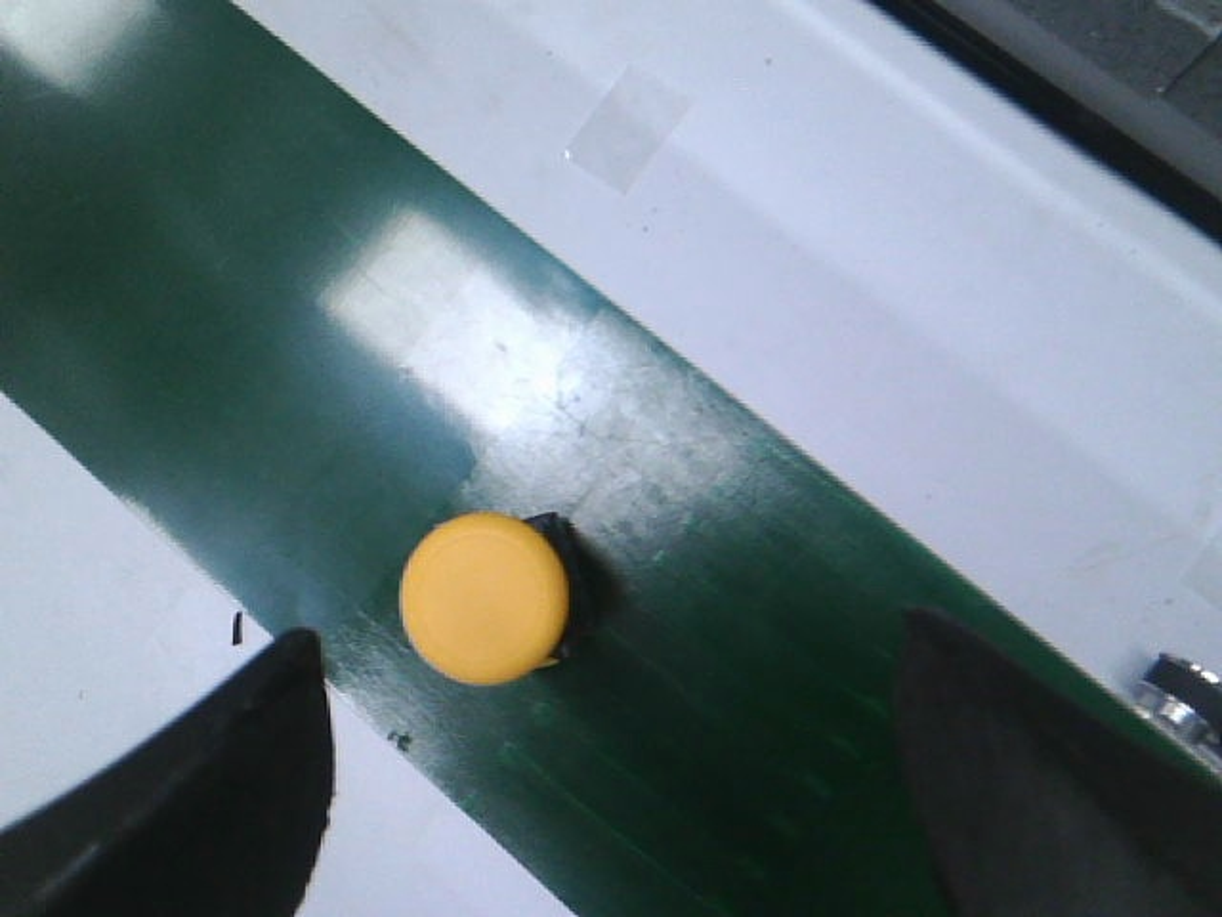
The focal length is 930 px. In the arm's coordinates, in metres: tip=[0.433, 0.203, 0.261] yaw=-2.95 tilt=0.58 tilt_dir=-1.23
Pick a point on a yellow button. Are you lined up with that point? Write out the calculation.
Yellow button: pixel (485, 583)
Going straight down, the gripper lands at: (672, 664)
Error right in the image ≈ -0.033 m
Error up in the image ≈ 0.019 m
Image right, in the arm's axes = (cos(yaw), sin(yaw)) = (cos(-2.95), sin(-2.95)) = (-0.982, -0.190)
Image up, in the arm's axes = (-sin(yaw), cos(yaw)) = (0.190, -0.982)
Move = error right × image right + error up × image up = -0.033 × (-0.982, -0.190) + 0.019 × (0.190, -0.982) = (0.036, -0.012) m
Target = tip + move = (0.433, 0.203) + (0.036, -0.012) = (0.469, 0.191) m
Length of the move = √(0.036² + (-0.012)²) = 0.038 m
Lined up (within 0.02 m)? 0.038 ≥ 0.02, so no
